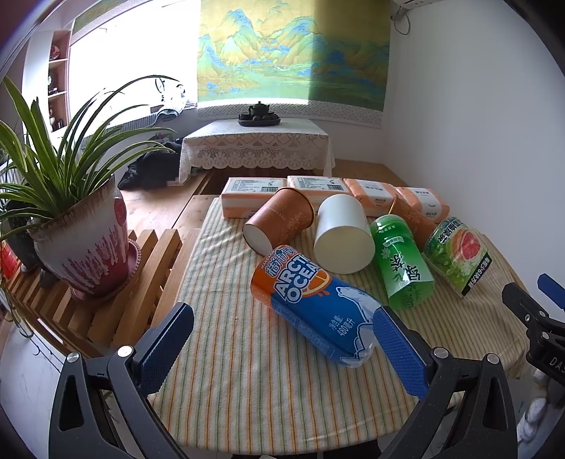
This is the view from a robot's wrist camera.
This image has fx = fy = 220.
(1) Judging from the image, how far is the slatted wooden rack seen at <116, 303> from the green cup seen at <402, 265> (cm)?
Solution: I'd say 37.9 cm.
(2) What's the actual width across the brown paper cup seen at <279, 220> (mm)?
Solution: Somewhere near 59 mm.
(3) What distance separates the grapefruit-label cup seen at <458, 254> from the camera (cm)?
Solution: 22.1 cm from the camera.
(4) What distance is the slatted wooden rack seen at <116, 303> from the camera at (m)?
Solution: Looks like 0.235 m.
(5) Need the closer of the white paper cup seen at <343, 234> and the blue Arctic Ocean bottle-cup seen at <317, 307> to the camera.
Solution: The blue Arctic Ocean bottle-cup sits closer.
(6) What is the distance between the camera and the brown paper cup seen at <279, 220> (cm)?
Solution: Roughly 27.5 cm from the viewpoint.
